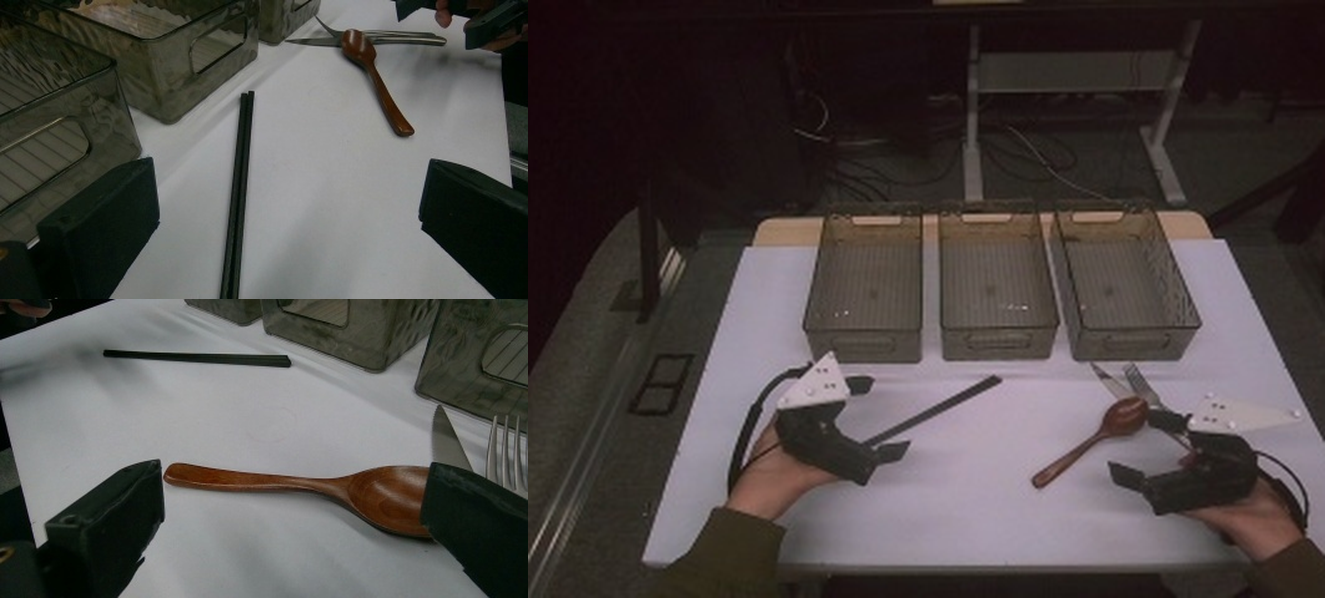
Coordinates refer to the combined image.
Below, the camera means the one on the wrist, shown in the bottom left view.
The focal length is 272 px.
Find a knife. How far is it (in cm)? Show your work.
Position in the image: (450, 443)
Opposite edges: (431, 448), (458, 436)
Apparent size = sqrt((458 - 431)^2 + (448 - 436)^2) = 30 px
Physical size: about 1.9 cm
Distance from the camera = focal length * physical size / apparent size = 272 * 1.9 / 30 = 17.2 cm
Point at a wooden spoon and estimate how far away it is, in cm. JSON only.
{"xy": [299, 489], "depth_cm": 15.7}
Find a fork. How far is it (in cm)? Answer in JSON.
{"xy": [506, 461], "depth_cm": 15.4}
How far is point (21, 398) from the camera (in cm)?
30.0
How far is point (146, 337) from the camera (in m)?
0.355
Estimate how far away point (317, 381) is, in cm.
23.4
